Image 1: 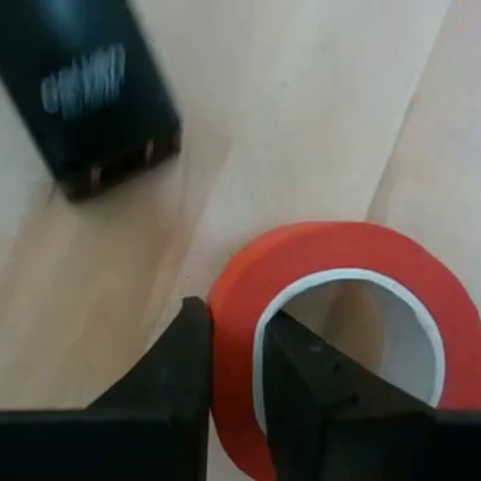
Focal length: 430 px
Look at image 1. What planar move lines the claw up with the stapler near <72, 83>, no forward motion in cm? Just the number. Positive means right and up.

-3.6, 5.6

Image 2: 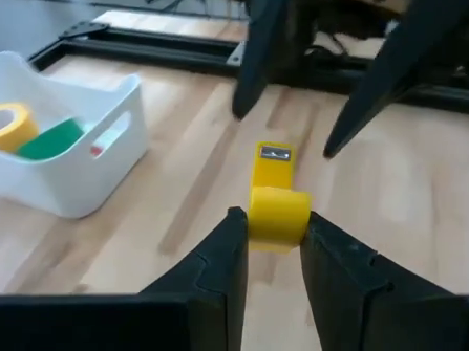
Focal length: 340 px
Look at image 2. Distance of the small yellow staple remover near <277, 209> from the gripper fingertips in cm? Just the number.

1.3

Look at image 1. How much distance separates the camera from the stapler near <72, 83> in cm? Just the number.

9.3

